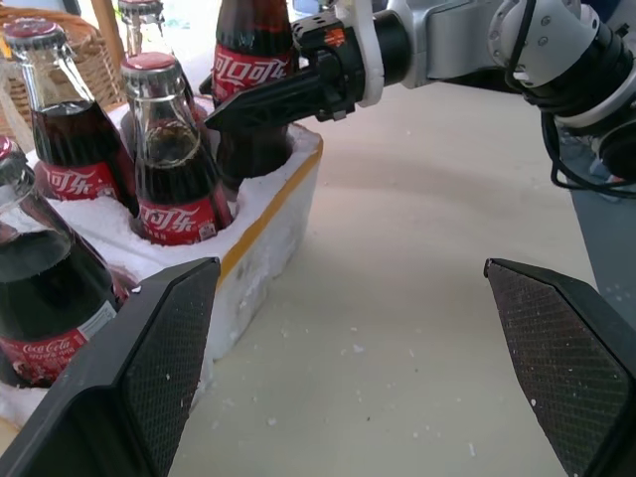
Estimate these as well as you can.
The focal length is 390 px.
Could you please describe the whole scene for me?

Several glass cola bottles with red labels stand in a white foam holder on the left of a pale tabletop. A robot arm reaches in from the upper right, with its dark gripper at one of the bottles. Two dark gripper fingers also show at the lower left and right edges of the view, and part of a woven basket is visible at the upper left.

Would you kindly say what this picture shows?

It shows a robot arm reaching for one of several glass cola bottles held in white foam on a pale table.

In this image, is the point located at <251, 68> over 600 mm away from the camera? Answer yes or no.

no

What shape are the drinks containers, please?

Rounded, with narrow necks

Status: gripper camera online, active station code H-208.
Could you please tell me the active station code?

The active station code is H-208.

